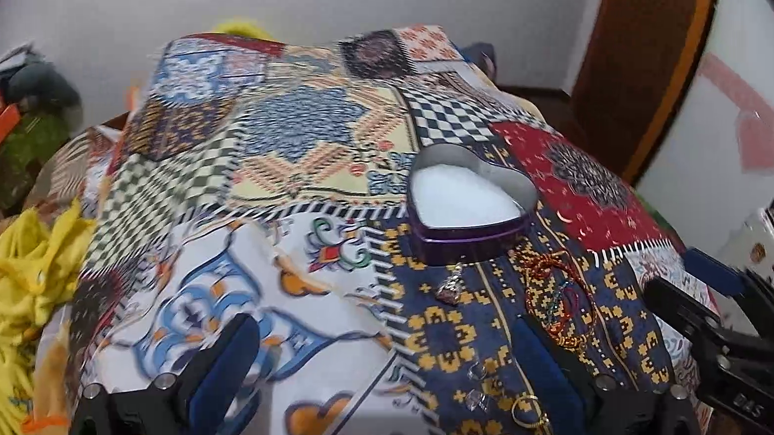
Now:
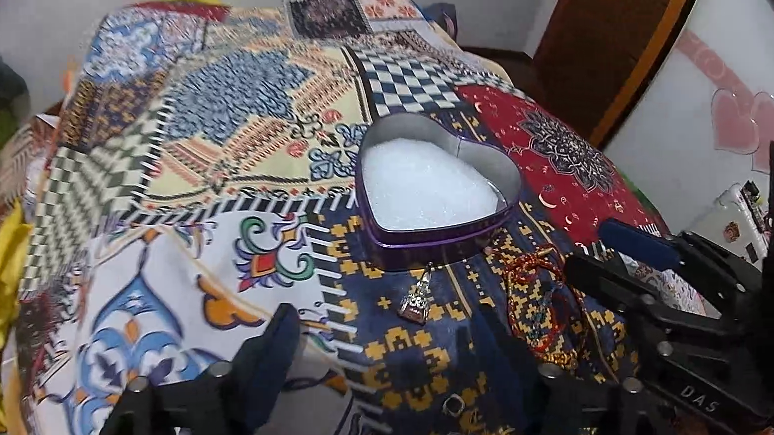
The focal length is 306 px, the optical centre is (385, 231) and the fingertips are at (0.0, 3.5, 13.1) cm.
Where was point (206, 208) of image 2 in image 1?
[283, 209]
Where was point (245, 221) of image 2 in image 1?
[315, 221]
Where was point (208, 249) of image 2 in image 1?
[284, 239]
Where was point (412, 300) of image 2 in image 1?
[447, 284]
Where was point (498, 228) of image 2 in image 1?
[519, 234]
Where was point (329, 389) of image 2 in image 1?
[379, 344]
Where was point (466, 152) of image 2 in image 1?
[495, 175]
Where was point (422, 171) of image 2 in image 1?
[459, 189]
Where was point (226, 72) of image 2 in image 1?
[294, 104]
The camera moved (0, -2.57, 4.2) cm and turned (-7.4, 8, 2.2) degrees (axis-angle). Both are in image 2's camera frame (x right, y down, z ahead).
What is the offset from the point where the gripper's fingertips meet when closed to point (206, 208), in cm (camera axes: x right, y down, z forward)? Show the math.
In image 1: (283, 209)
Lens distortion: significant, but it mostly cancels in the depth
Without the rotation = (283, 209) rotated by (7.4, -8, -2.2) degrees = (229, 171)
Shift in y = 171 − 208 = -37 px
Pixels from centre = 171 − 231 = -60 px
Depth = (focal length × move down − pixels from centre × move ahead) ÷ shift = (306 × (-2.57) − (-60) × 4.2) ÷ (-37) = (-786.42 − (-252)) ÷ (-37) = -534.42 ÷ (-37) = 14.4 cm
Right of the camera ≈ -9.6 cm
Down from the camera ≈ -1.2 cm
Offset = (right, down, depth) − fingertips = (-9.6, -1.2, 14.4) − (0.0, 3.5, 13.1) = (-9.6, -4.7, 1.3) cm
Between the fingers? no
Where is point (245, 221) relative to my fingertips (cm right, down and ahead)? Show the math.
In image 1: (315, 221)
Lens distortion: small
Without the rotation = (315, 221) rotated by (7.4, -8, -2.2) degrees = (266, 183)
Shift in y = 183 − 221 = -38 px
Pixels from centre = 183 − 231 = -48 px
Depth = (focal length × move down − pixels from centre × move ahead) ÷ shift = (306 × (-2.57) − (-48) × 4.2) ÷ (-38) = (-786.42 − (-201.6)) ÷ (-38) = -584.82 ÷ (-38) = 15.4 cm
Right of the camera ≈ -7.6 cm
Down from the camera ≈ -0.5 cm
Offset = (right, down, depth) − fingertips = (-7.6, -0.5, 15.4) − (0.0, 3.5, 13.1) = (-7.6, -4.0, 2.3) cm
Between the fingers? no
